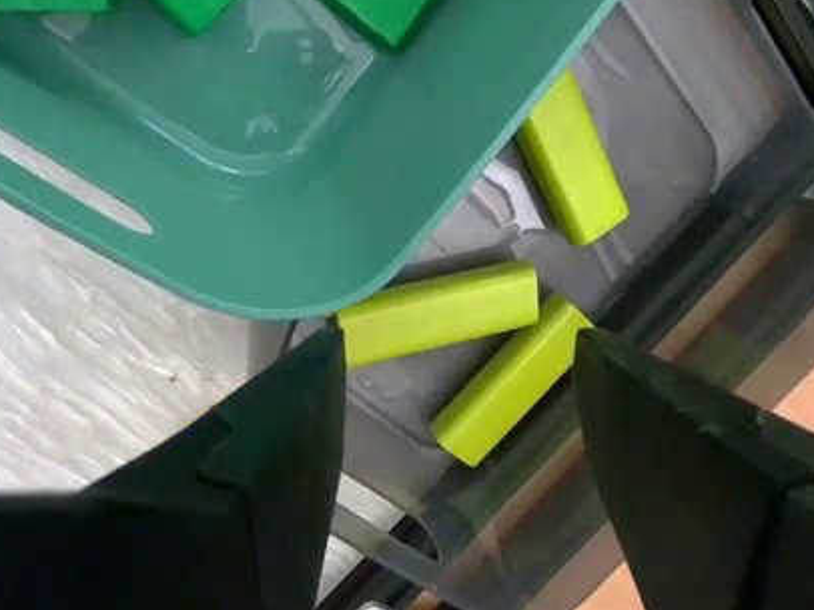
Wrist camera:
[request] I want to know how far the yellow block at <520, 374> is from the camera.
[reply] 26.1 cm
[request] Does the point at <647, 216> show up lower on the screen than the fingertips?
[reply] No
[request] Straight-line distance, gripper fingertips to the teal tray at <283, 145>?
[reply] 13.0 cm
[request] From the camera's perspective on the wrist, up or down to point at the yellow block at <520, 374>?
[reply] Down
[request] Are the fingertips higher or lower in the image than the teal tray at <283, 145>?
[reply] Lower
